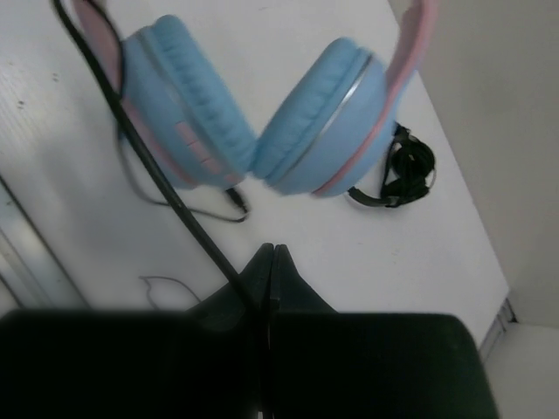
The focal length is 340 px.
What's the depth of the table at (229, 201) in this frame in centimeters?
roughly 42.0 cm
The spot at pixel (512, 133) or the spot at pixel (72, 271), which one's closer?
the spot at pixel (72, 271)
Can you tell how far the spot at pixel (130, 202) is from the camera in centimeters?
roughly 35.7 cm
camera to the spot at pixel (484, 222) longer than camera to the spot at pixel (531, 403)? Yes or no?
yes
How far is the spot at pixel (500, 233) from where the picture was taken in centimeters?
roughly 73.9 cm
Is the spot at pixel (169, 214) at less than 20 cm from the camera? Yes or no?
no
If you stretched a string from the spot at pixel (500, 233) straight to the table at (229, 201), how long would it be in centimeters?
roughly 62.7 cm
